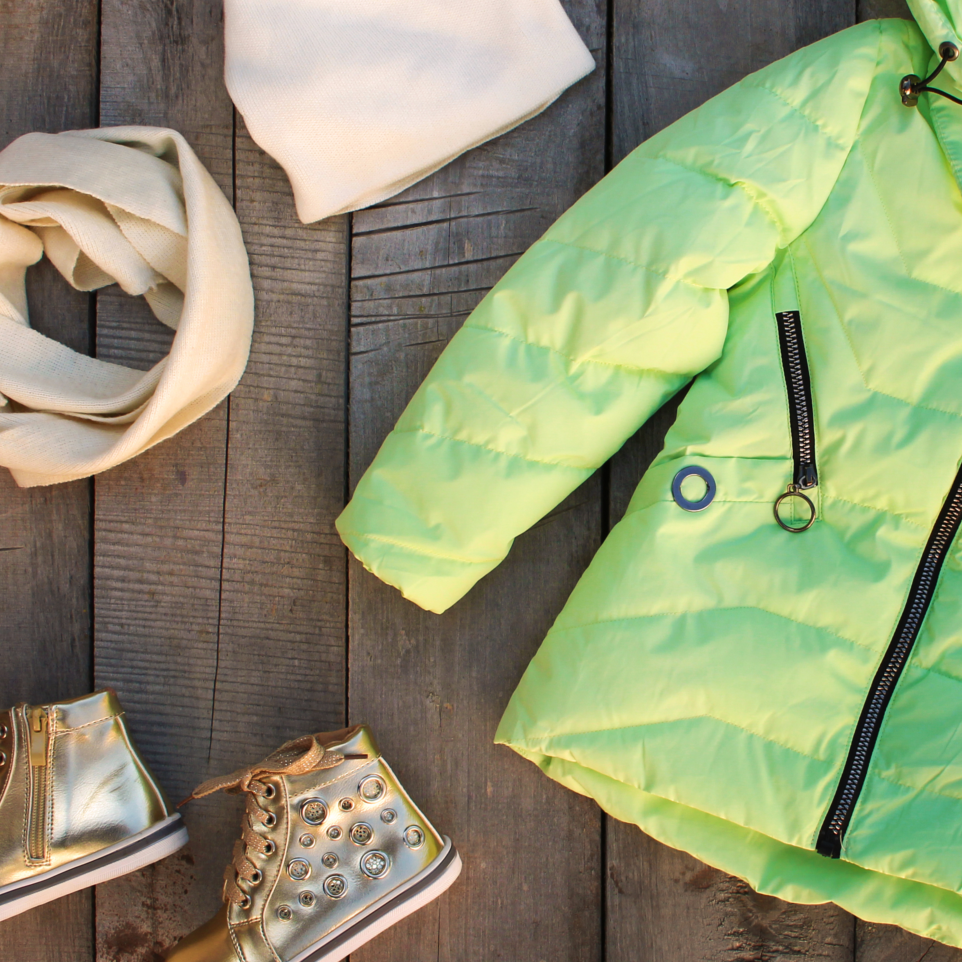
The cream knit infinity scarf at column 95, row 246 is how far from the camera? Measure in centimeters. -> 77.9
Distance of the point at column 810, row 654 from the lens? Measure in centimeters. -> 72.3
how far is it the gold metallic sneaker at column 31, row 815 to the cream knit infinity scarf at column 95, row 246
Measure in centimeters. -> 31.5
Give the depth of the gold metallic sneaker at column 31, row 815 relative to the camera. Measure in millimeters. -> 754
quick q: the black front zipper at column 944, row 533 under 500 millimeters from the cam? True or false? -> false
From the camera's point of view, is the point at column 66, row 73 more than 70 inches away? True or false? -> false
